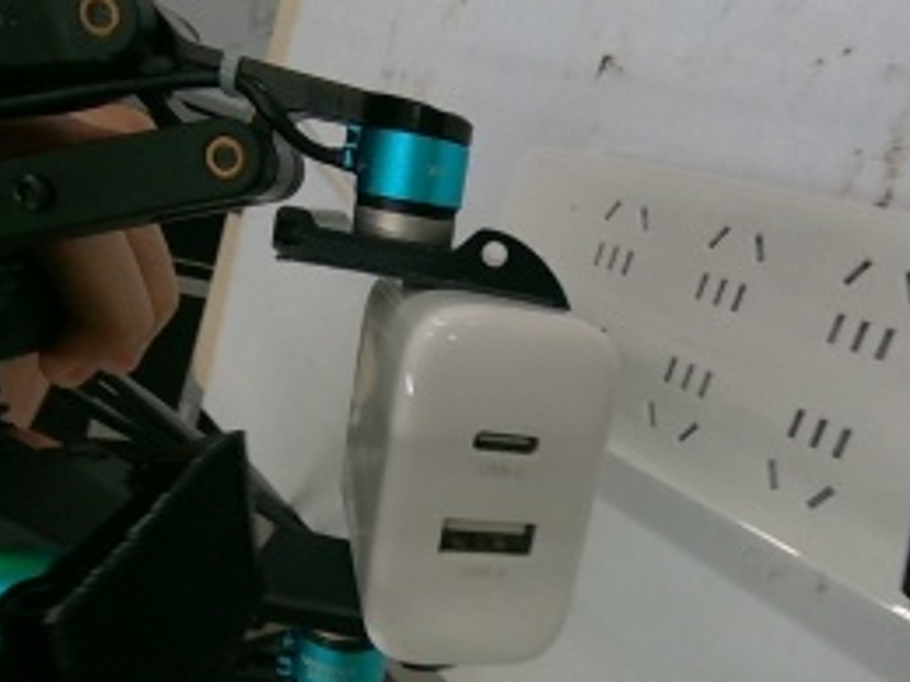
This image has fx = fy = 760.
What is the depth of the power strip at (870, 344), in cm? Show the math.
True span ≈ 8.6 cm
Edge pixels: (828, 573), (895, 215)
Apparent span = √((895 - 828)² + (573 - 215)²) = 364 px
Depth = focal length × true span / apparent span = 760 × 8.6 / 364 = 18.0 cm
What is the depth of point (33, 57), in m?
0.08
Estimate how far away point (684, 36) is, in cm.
26.5
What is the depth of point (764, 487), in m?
0.20
